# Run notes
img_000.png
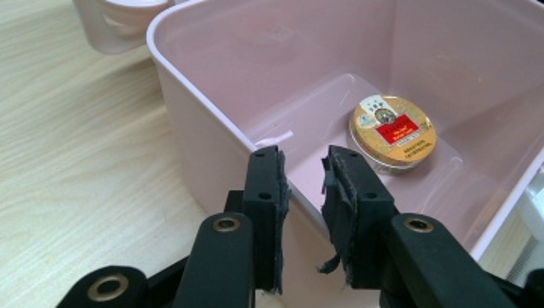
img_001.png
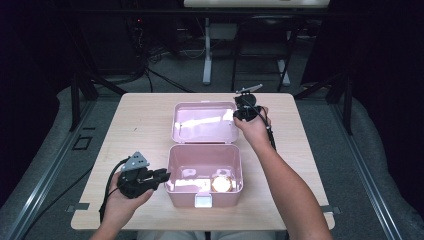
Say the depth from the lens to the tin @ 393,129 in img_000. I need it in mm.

261

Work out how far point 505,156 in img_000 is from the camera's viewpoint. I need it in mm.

247

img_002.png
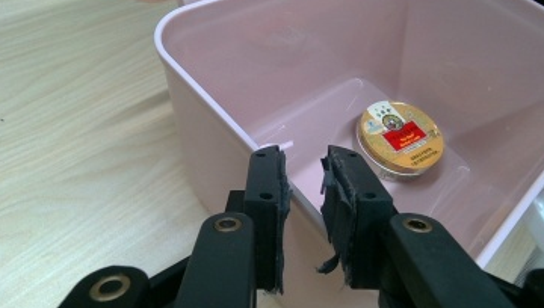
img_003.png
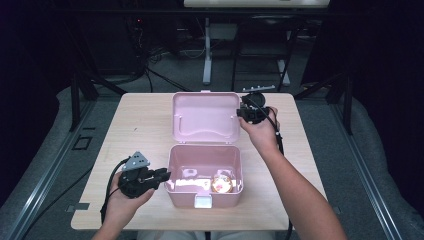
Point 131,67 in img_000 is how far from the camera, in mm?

303

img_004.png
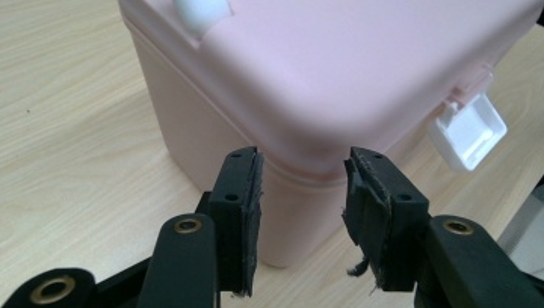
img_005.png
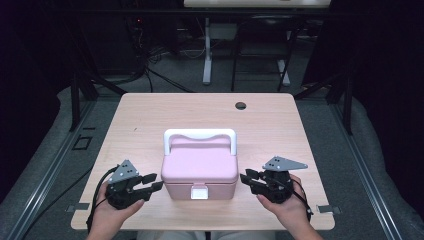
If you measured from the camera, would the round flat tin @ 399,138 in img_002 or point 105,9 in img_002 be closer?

round flat tin @ 399,138 in img_002

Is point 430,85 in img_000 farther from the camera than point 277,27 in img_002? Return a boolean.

True

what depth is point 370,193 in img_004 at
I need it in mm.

83

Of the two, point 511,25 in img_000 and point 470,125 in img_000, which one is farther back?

point 470,125 in img_000

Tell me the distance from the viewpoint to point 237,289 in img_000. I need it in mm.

54

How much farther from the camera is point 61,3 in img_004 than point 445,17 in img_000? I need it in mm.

139

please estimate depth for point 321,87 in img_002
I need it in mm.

301

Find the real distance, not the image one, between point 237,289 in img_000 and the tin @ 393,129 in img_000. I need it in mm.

235

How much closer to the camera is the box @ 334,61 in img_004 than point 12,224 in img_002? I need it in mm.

86

